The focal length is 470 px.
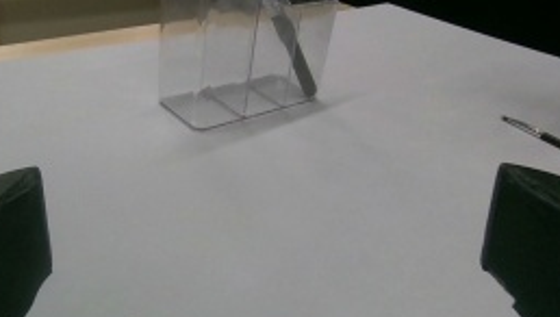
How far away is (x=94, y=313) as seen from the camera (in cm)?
19.3

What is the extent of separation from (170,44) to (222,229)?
150 mm

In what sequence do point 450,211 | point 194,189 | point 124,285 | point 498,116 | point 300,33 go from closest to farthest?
point 124,285, point 194,189, point 450,211, point 300,33, point 498,116

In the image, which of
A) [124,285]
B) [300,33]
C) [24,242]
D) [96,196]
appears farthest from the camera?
[300,33]

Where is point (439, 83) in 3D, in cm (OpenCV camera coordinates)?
(15.5, -7.4, 48.5)

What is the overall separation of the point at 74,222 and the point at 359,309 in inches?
5.84

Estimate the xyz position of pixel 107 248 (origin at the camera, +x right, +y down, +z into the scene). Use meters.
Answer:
(-0.086, 0.045, 0.226)

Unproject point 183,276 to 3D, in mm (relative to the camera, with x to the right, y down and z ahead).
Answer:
(-46, 56, 220)

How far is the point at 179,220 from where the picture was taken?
0.253 m

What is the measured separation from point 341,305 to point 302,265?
28 mm

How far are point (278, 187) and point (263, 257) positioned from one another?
6.3 cm

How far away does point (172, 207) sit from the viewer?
0.261 m

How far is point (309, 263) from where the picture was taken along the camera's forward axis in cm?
24.3

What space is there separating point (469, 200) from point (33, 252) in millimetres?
289

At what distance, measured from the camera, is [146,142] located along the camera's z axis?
313mm

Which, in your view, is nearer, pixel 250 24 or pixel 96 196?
pixel 96 196

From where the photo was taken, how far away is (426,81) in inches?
19.07

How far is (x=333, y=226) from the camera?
0.270m

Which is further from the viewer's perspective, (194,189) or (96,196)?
(194,189)

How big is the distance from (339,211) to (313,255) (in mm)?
43

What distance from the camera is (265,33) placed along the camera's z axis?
1.080 feet

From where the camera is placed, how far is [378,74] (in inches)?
19.00
